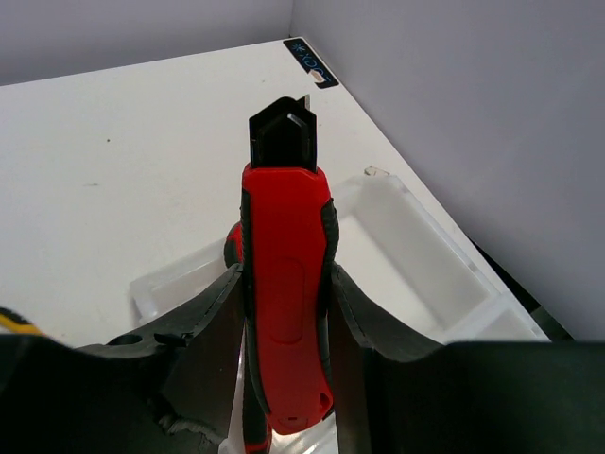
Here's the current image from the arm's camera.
Which is further off, the spot at pixel 145,170 or the spot at pixel 20,288?
=> spot at pixel 145,170
What depth does the camera see the spot at pixel 160,134 at (millimeters)? Number only.
=> 410
distance camera the spot at pixel 455,34
Report lengths in millimeters. Number only.
=> 363
How long would a straight line from the spot at pixel 160,134 to the spot at pixel 332,175 be (millimeters)? Number only.
=> 198
